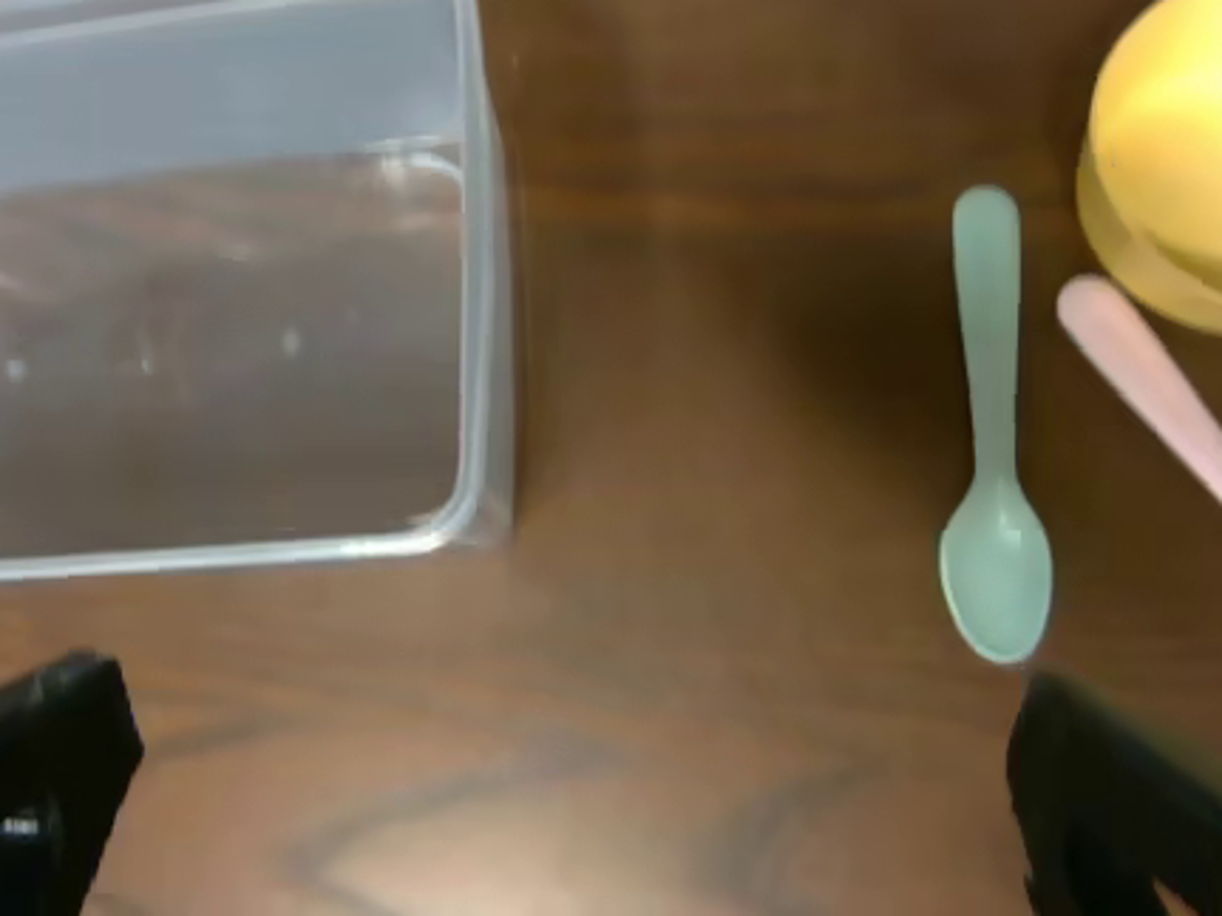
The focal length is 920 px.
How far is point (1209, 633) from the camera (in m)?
0.28
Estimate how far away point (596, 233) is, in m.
0.34
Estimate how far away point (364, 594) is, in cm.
32.5
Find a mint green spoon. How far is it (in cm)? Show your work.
Location: (993, 545)
Endpoints: (996, 188), (996, 662)
Size in pixels = 662 − 188 = 474 px
Real size ≈ 15.9 cm
Distance from the camera = focal length × real size / size in pixels = 920 × 15.9 / 474 = 30.9 cm
